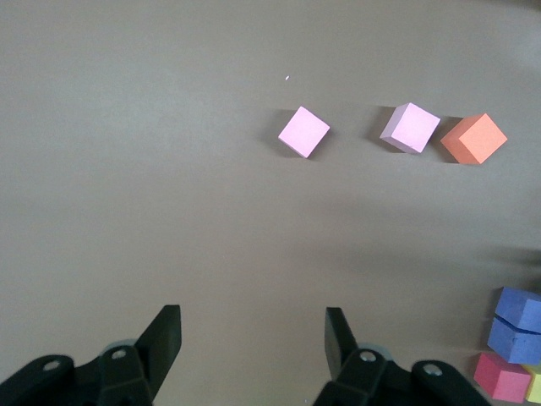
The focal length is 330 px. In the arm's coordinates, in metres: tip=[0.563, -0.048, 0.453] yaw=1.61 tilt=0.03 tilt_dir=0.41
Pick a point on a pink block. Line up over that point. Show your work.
Pink block: pixel (305, 130)
Going straight down, the gripper lands at: (265, 211)
Offset right in the picture ≈ 0.071 m
Offset up in the picture ≈ 0.141 m
Picture right, in the arm's axes = (cos(yaw), sin(yaw)) = (cos(1.61), sin(1.61)) = (-0.039, 0.999)
Picture up, in the arm's axes = (-sin(yaw), cos(yaw)) = (-0.999, -0.039)
Move = offset right * picture right + offset up * picture up = 0.071 * (-0.039, 0.999) + 0.141 * (-0.999, -0.039) = (-0.144, 0.065) m
New position = tip + move = (0.563, -0.048) + (-0.144, 0.065) = (0.419, 0.017) m
Distance to move = sqrt((-0.144)^2 + 0.065^2) = 0.158 m
Already lined up (within 0.02 m)? 0.158 >= 0.02, so no
